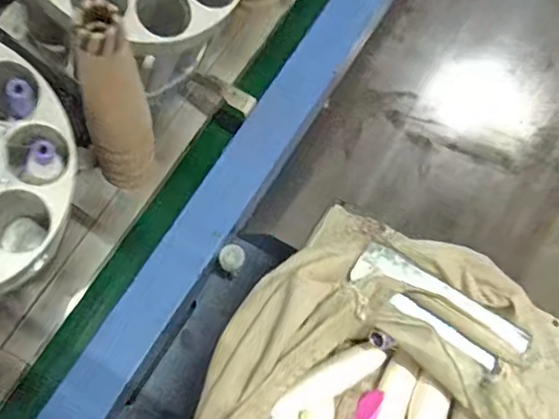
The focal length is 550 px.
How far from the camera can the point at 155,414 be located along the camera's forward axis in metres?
1.042

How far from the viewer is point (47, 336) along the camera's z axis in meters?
1.020

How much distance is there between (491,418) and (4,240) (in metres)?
0.567

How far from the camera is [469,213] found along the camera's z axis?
139.5 cm

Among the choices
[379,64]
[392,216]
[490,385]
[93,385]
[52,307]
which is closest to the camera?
[490,385]

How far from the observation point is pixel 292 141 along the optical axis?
3.778 ft

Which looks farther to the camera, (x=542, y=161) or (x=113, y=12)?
(x=542, y=161)

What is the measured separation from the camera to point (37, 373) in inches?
39.82

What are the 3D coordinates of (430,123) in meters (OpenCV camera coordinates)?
(0.386, -0.217, 1.506)

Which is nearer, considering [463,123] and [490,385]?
[490,385]

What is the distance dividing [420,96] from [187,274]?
0.874 metres

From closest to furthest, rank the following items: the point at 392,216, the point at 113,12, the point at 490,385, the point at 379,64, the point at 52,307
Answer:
1. the point at 113,12
2. the point at 490,385
3. the point at 52,307
4. the point at 392,216
5. the point at 379,64

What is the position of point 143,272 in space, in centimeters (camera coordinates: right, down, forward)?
(-25.2, 11.7, 97.6)

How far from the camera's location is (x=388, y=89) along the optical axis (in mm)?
1535

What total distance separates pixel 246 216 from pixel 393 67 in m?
0.690

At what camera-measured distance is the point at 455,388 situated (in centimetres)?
60.9

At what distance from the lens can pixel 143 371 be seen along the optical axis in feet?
3.374

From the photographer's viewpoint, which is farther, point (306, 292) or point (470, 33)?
point (470, 33)

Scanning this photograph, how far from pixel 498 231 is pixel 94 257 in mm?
951

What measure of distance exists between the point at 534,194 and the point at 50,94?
4.032 ft

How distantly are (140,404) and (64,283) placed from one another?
286 millimetres

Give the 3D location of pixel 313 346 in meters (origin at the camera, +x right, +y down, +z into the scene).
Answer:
(0.036, 0.151, 0.594)

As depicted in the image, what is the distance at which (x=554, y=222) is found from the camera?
1382 mm
